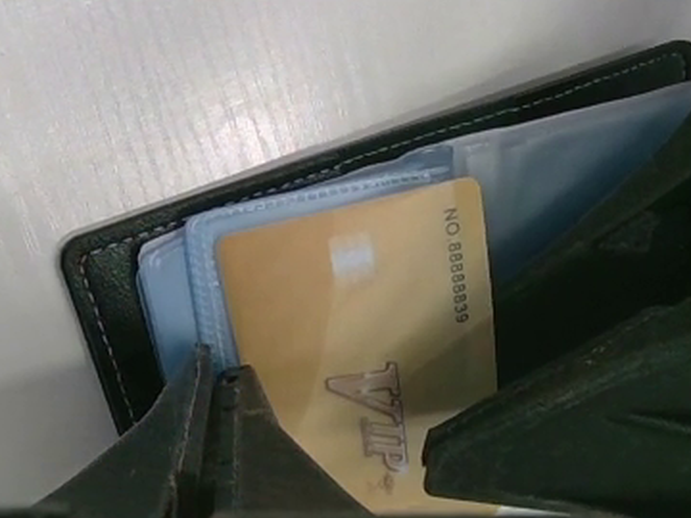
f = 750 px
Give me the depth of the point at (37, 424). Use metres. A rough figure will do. Approximately 0.14m.
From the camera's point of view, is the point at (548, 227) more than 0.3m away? No.
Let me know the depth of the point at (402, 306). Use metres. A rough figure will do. Approximately 0.16m.
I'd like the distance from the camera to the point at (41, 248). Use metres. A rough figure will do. Approximately 0.13m.
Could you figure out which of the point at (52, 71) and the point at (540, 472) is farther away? The point at (540, 472).
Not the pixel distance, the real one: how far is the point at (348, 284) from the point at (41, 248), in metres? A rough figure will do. Approximately 0.06m.
